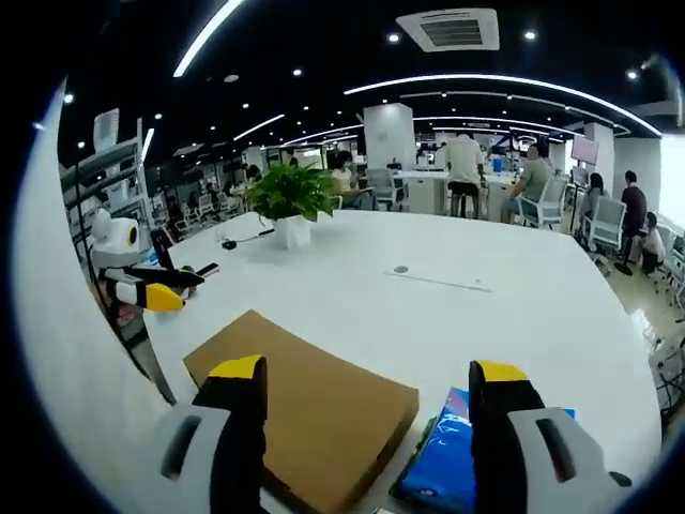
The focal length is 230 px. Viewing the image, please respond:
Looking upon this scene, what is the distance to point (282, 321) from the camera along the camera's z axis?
46.1 centimetres

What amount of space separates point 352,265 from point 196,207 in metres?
5.87

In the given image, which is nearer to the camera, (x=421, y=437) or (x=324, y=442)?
(x=324, y=442)

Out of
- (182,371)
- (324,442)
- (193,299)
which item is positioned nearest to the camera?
(324,442)

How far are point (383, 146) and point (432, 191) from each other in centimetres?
252.0

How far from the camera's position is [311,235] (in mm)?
981

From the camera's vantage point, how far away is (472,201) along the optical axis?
2.52 metres

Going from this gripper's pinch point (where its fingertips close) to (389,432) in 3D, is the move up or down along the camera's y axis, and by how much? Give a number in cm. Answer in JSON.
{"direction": "down", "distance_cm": 9.9}

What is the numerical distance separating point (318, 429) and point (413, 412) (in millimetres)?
108

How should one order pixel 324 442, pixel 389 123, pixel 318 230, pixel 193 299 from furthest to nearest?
pixel 389 123
pixel 318 230
pixel 193 299
pixel 324 442

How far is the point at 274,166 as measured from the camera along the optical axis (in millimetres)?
715

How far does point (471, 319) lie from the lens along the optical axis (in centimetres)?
40.2

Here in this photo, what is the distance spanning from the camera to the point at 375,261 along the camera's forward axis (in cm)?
68.2

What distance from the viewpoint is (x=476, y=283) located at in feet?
1.68

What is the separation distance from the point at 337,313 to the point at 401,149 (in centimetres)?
508.3

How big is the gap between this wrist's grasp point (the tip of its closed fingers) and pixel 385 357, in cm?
25.0

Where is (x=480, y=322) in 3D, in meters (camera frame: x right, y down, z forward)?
(0.238, 0.122, 0.390)

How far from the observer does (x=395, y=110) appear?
4.35m

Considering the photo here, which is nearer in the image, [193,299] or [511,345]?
[511,345]

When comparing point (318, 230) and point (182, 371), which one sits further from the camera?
point (318, 230)

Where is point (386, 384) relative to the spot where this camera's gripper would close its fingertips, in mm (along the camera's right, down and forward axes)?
(17, 73, 81)

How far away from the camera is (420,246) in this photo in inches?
29.61

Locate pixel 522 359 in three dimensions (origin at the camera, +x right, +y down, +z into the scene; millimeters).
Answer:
(280, 168, 285)

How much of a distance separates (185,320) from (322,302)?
39.8 cm

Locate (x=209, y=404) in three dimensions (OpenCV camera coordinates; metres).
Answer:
(-0.059, 0.056, 0.060)

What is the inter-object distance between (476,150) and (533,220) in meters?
1.04

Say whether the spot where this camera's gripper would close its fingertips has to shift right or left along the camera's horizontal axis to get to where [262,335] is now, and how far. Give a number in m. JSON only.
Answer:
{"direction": "left", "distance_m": 0.151}
